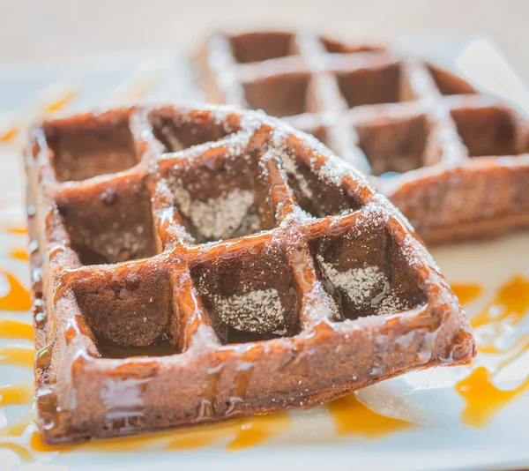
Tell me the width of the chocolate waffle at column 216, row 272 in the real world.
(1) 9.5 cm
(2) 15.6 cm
(1) 9.5 cm
